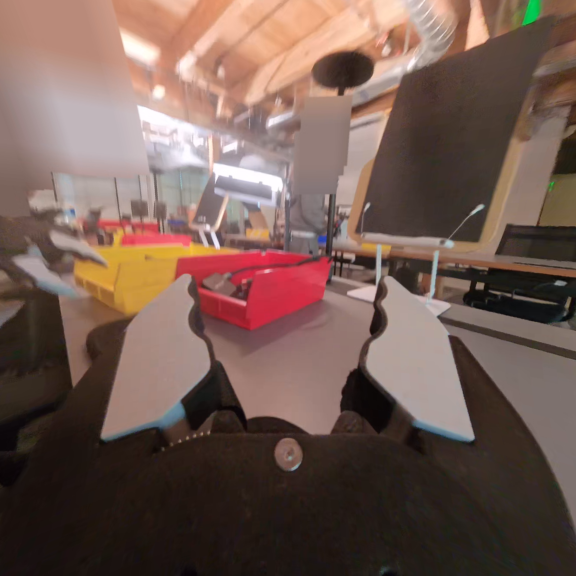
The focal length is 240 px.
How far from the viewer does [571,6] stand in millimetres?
2498

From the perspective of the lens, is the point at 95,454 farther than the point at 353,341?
No

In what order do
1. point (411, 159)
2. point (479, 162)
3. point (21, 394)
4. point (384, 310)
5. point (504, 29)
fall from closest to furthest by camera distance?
point (384, 310)
point (21, 394)
point (479, 162)
point (411, 159)
point (504, 29)

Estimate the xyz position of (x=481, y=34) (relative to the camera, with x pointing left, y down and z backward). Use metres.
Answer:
(-1.651, -2.169, -2.066)

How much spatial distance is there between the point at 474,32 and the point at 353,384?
3.337 m

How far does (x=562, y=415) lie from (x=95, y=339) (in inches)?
22.01

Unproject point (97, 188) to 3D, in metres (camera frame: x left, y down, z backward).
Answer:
(3.788, -1.982, -4.817)

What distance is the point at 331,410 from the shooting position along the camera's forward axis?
24.4cm

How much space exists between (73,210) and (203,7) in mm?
3336

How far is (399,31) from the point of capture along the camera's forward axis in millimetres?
3022

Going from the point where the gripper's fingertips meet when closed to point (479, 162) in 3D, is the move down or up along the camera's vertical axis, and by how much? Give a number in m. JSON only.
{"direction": "up", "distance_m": 0.249}

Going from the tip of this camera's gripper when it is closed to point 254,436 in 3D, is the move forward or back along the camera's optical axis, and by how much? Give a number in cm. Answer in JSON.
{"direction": "back", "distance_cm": 9.2}

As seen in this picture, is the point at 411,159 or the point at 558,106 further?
the point at 558,106

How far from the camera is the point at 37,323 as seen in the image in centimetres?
82.6

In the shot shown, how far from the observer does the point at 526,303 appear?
147.9 centimetres

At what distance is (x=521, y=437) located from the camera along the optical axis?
0.187ft

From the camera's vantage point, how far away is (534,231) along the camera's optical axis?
185.7 cm

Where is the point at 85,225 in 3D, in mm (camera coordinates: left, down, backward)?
(1697, -523, -2030)

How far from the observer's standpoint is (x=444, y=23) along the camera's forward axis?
2.148 m

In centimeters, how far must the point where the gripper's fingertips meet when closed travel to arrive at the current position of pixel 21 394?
41.6

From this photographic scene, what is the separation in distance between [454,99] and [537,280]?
1.330m

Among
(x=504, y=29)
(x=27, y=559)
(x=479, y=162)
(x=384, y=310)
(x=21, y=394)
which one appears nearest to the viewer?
(x=27, y=559)

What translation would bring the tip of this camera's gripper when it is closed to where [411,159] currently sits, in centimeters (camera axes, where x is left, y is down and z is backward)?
(-30.3, -30.7, -44.8)

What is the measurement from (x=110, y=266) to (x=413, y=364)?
0.665 metres

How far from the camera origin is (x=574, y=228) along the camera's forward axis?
67.33 inches

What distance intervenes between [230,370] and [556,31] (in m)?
5.625

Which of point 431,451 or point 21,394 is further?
point 21,394
